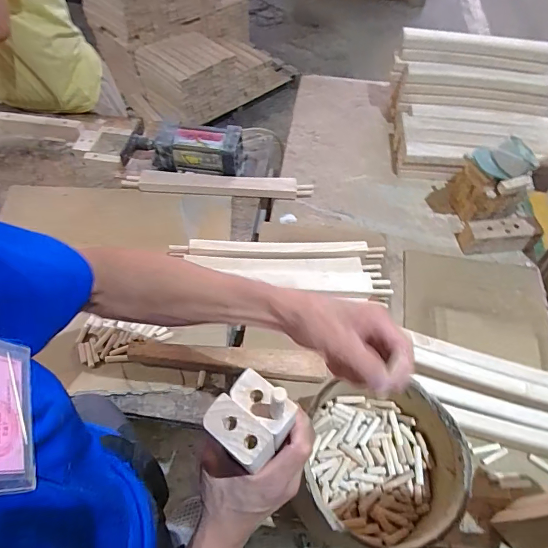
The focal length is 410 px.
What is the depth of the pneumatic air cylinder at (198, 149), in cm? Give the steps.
Endpoints: (154, 148), (243, 151)
True size ~ 21.7 cm
Apparent size = sqrt((243 - 154)**2 + (151 - 148)**2) = 89 px
Distance from the camera = focal length * true size / apparent size = 410 * 21.7 / 89 = 100.0 cm
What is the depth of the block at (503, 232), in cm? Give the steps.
Endpoints: (456, 238), (540, 229)
True size ~ 18.7 cm
Apparent size = sqrt((540 - 456)**2 + (238 - 229)**2) = 84 px
Distance from the camera = focal length * true size / apparent size = 410 * 18.7 / 84 = 91.3 cm
